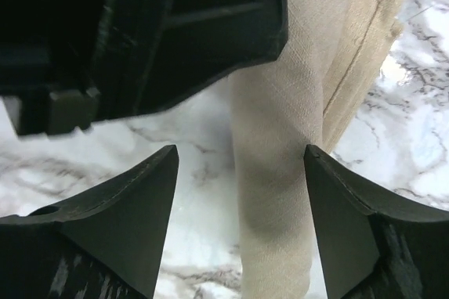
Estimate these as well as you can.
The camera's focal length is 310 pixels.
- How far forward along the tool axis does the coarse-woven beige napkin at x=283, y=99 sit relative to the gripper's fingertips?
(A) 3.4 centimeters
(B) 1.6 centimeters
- B
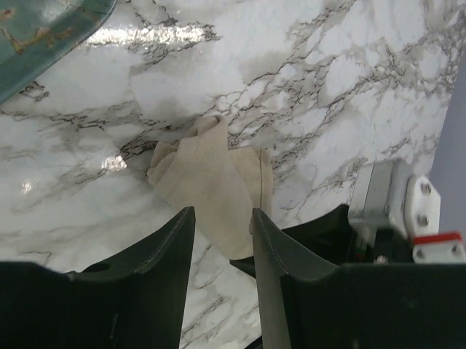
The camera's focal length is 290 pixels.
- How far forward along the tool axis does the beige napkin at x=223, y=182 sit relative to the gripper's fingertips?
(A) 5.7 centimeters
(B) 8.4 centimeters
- A
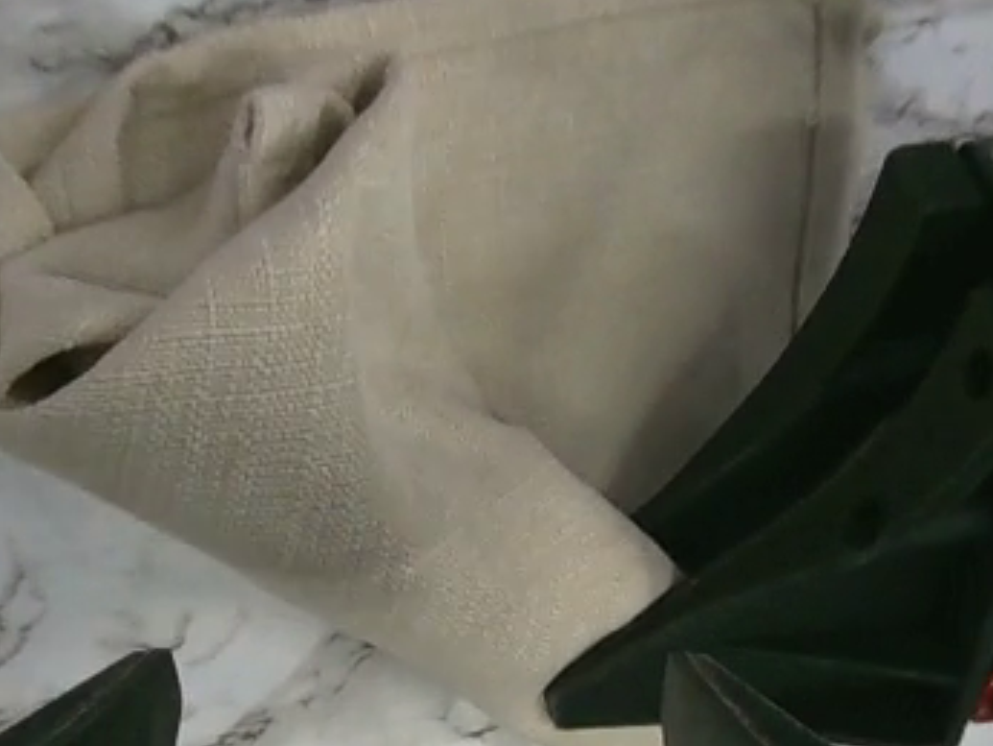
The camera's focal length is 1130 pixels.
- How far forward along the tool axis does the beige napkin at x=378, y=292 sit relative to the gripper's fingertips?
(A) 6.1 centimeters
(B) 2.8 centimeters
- A
